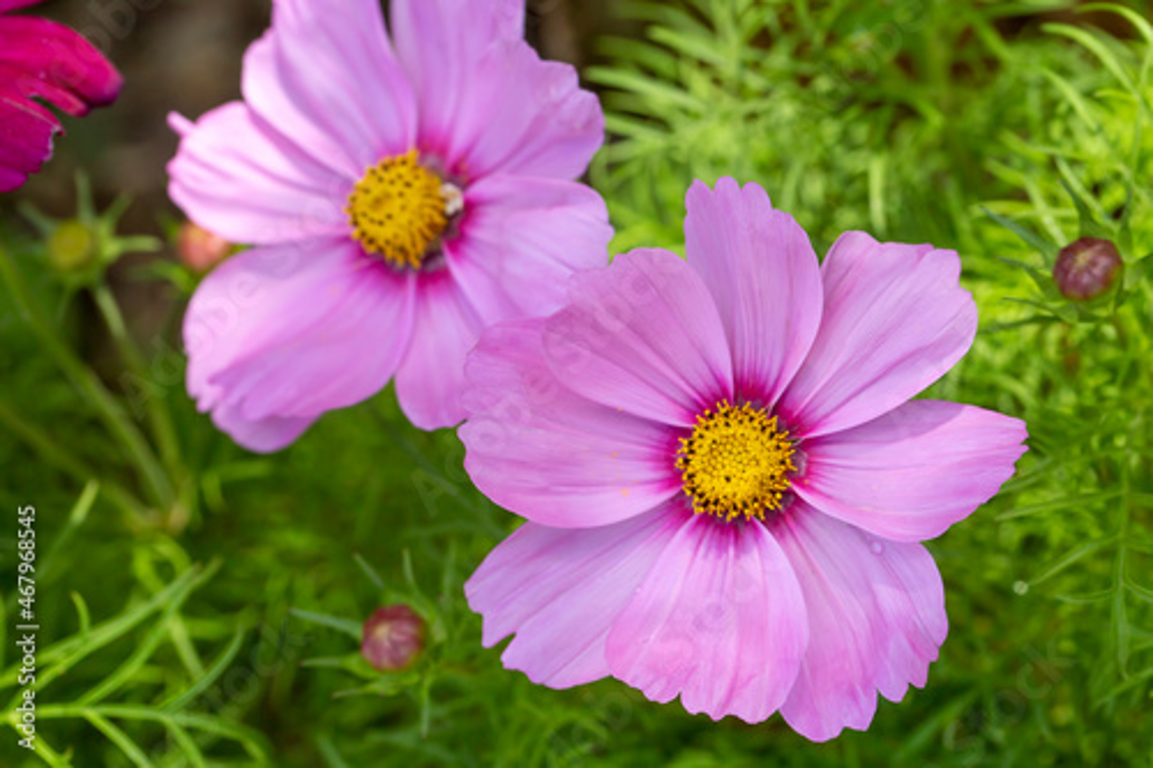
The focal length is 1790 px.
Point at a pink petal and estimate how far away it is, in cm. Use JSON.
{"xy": [912, 469], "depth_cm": 20.9}
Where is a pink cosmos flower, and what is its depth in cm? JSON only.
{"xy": [734, 471], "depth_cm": 22.0}
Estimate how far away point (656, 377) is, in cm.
22.1
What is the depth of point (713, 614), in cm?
21.6
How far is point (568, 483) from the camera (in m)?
0.218
